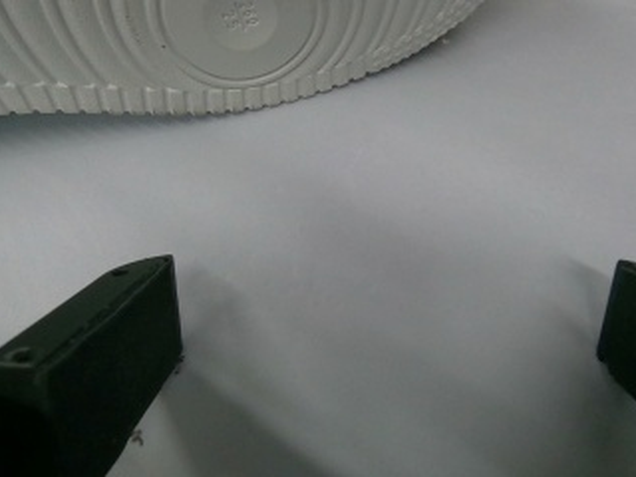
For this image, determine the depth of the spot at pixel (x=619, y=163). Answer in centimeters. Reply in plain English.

From the viewpoint of this photo, the spot at pixel (x=619, y=163) is 11.4 centimeters away.

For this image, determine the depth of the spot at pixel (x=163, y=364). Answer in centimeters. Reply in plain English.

From the viewpoint of this photo, the spot at pixel (x=163, y=364) is 8.0 centimeters away.

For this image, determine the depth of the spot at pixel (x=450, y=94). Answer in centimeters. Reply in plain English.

From the viewpoint of this photo, the spot at pixel (x=450, y=94) is 12.7 centimeters away.

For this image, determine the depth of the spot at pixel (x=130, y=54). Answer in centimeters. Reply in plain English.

From the viewpoint of this photo, the spot at pixel (x=130, y=54) is 9.9 centimeters away.

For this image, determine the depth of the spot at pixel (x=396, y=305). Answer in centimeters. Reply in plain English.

From the viewpoint of this photo, the spot at pixel (x=396, y=305) is 10.0 centimeters away.

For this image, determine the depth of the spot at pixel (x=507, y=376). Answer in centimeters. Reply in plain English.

From the viewpoint of this photo, the spot at pixel (x=507, y=376) is 9.1 centimeters away.

